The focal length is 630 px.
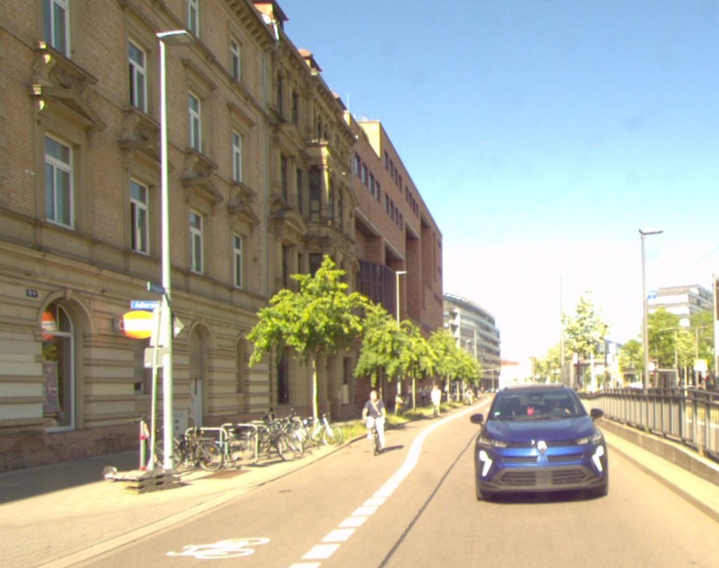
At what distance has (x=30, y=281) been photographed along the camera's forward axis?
51.0 ft

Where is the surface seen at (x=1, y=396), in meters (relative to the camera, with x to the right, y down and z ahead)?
(-6.80, 2.40, 14.48)

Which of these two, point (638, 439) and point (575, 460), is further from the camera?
point (638, 439)

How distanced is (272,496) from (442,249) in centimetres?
7128

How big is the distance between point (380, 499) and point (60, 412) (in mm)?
10589

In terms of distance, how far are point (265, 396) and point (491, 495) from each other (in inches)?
769

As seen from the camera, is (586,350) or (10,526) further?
(586,350)

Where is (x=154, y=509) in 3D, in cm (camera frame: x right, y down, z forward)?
(-297, 347, 1019)

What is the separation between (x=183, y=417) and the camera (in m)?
19.8

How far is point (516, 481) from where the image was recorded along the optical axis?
7340 mm

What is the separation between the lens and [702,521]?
19.9ft

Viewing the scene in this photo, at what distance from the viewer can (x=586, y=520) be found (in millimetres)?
6915

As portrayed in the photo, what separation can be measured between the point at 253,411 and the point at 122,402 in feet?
25.2

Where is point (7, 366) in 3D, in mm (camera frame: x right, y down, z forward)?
(-6744, 1821, 14698)

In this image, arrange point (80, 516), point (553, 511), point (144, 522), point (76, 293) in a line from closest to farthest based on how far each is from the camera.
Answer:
point (553, 511), point (144, 522), point (80, 516), point (76, 293)

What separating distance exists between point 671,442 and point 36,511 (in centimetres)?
1018

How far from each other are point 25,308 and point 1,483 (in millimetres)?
3698

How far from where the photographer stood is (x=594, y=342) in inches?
1089

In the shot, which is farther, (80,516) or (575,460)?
(80,516)

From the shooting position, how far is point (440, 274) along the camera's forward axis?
7710 cm

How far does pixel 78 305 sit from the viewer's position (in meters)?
16.8

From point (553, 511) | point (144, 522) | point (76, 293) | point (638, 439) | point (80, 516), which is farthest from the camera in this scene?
point (76, 293)

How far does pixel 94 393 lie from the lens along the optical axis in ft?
55.6
